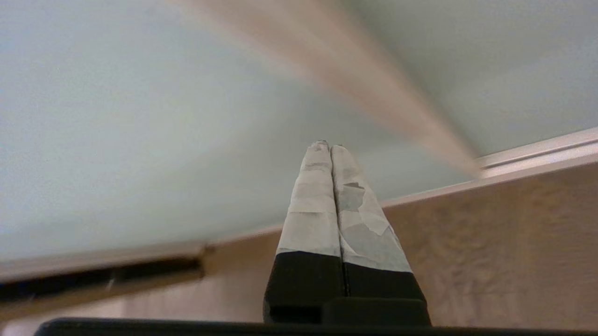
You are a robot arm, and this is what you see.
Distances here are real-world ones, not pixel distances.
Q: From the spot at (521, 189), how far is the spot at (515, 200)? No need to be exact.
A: approximately 27 millimeters
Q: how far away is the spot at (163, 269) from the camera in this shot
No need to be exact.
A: approximately 1121 millimeters
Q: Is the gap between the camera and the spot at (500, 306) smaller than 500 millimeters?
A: no
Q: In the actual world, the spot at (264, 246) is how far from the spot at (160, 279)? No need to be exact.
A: approximately 398 millimeters
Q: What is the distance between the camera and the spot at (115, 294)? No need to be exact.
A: approximately 915 millimeters
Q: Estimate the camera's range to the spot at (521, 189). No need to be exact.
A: approximately 641 millimeters
